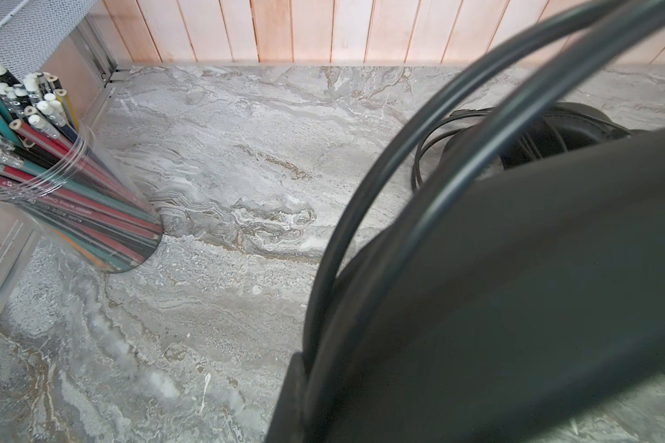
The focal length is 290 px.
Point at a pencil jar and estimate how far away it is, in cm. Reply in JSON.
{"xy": [73, 191], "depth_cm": 23.8}
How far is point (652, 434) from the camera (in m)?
0.251
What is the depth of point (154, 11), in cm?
49.4
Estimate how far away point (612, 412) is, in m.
0.257
